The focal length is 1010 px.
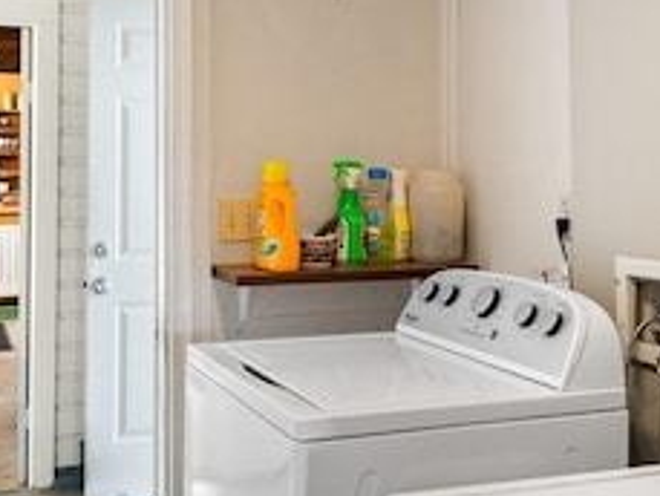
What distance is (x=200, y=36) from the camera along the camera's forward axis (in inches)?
103

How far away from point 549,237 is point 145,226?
204cm

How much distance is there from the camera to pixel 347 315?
284 centimetres

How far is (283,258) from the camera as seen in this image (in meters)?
2.60

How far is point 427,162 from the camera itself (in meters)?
2.91

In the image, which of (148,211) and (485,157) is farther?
(148,211)

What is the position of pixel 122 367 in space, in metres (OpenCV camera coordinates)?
(-0.82, 0.46, 4.03)

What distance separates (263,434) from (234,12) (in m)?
1.25

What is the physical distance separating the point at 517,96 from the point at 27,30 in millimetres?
2410

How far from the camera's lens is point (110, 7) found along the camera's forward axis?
157 inches

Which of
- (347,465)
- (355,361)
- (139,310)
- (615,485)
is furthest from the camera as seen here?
(139,310)

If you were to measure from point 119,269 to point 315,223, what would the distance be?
58.3 inches

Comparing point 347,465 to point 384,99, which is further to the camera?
point 384,99

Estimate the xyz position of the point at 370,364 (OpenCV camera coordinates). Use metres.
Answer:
(0.09, 0.25, 2.20)

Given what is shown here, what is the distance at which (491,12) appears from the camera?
8.83 feet

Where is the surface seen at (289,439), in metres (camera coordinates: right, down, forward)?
(-0.07, 0.33, 1.78)

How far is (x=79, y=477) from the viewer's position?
442 cm

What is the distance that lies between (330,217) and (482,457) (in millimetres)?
1100

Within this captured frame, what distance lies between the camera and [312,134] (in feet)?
9.12

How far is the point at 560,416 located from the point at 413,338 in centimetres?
59

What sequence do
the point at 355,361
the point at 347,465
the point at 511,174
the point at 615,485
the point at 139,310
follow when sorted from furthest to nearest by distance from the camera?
the point at 139,310 > the point at 511,174 > the point at 355,361 > the point at 347,465 > the point at 615,485

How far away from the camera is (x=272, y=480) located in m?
1.85

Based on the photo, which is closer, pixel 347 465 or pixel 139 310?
pixel 347 465
